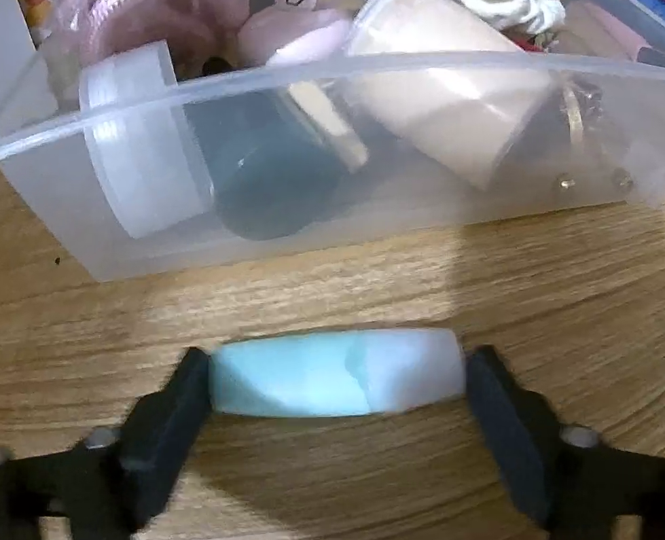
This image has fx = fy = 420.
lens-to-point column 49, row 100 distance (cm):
10.9
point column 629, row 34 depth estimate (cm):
13.5
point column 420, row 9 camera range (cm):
11.9
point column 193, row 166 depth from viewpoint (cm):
10.2
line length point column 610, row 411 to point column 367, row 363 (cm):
8.5
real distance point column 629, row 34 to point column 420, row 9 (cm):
11.4
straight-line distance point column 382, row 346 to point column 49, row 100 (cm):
13.5
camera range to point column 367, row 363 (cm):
11.1
